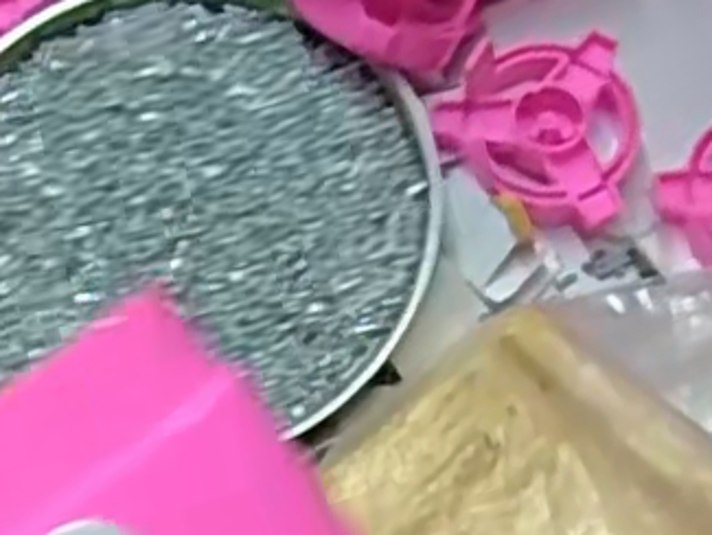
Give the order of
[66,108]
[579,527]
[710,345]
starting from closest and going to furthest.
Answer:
[579,527] → [710,345] → [66,108]

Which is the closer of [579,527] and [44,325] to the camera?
[579,527]

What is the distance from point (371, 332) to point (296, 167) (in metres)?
0.051

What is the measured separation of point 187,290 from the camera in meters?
0.363

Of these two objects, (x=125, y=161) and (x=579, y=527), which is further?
(x=125, y=161)

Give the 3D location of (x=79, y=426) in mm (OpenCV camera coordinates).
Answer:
(-35, 20, 173)

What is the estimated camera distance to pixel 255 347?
1.153 ft

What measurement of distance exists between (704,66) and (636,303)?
0.282 ft

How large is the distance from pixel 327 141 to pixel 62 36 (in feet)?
0.267

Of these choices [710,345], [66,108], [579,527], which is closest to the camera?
[579,527]

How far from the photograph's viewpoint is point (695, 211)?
1.146ft

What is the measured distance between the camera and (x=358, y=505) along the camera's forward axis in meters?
0.314

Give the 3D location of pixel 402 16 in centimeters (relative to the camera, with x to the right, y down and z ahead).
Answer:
(1.2, -6.5, 35.6)

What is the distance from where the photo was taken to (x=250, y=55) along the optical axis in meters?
0.374

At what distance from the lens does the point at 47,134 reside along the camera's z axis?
0.374 metres

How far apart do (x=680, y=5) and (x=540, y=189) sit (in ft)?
0.256

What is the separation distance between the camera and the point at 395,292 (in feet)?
1.111

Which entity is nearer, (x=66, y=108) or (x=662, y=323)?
(x=662, y=323)

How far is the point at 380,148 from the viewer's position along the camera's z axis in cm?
35.9

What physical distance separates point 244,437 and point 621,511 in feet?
0.482

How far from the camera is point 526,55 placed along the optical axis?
372 mm

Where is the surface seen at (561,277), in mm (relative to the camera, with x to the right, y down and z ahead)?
(55, 3, 361)

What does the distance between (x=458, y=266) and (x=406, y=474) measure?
0.065m
